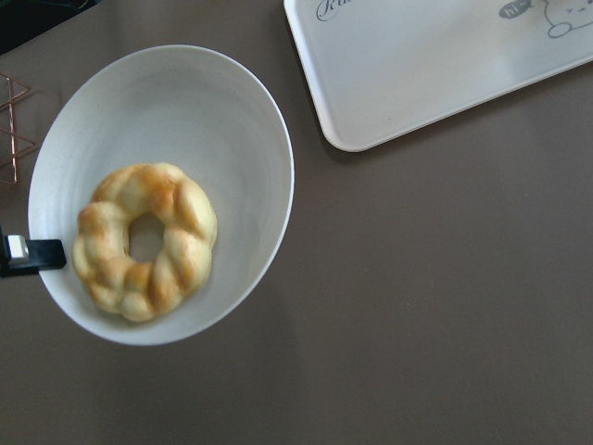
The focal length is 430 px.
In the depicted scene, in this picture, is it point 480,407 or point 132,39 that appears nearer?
point 480,407

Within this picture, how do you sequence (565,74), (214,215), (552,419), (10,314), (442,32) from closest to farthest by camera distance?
1. (214,215)
2. (552,419)
3. (565,74)
4. (442,32)
5. (10,314)

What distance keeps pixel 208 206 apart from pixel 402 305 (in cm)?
23.0

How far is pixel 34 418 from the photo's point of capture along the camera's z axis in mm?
491

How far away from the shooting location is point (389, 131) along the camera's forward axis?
16.13 inches

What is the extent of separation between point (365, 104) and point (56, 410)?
476 millimetres

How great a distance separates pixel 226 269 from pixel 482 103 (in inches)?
11.80

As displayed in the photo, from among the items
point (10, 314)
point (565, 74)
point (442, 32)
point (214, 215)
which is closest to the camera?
point (214, 215)

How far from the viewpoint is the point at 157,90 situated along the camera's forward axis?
230 millimetres

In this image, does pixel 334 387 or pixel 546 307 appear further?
pixel 334 387

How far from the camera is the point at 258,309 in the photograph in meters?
0.424

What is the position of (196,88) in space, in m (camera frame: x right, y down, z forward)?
(-0.053, -0.069, 0.224)

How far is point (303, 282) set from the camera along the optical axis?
41.3 centimetres

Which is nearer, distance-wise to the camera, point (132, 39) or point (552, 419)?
point (552, 419)

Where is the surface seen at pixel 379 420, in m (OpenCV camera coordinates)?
(0.070, 0.171, 0.368)

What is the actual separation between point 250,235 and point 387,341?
22.3cm

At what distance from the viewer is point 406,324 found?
0.375m

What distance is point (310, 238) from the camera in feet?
1.374

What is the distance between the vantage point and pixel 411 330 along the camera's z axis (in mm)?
373

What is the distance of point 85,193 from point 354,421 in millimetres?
288

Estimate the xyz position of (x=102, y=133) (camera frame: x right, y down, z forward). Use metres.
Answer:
(-0.109, -0.049, 0.240)

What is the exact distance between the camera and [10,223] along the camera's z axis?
1.836 ft

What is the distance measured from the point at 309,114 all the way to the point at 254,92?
0.797ft
